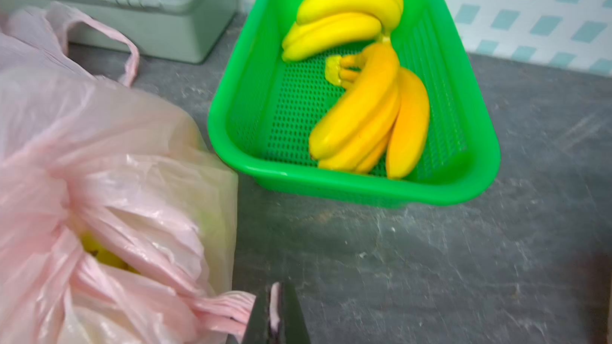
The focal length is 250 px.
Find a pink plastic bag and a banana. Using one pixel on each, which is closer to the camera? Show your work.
Pink plastic bag: pixel (57, 149), depth ≈ 12.5 cm
Banana: pixel (406, 144), depth ≈ 27.2 cm
Compare the depths: 12.5 < 27.2
Closer to the camera: pink plastic bag
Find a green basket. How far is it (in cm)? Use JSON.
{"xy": [274, 97], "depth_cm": 39.7}
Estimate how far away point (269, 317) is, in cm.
7.7
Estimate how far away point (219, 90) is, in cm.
27.4
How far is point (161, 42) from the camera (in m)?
0.423
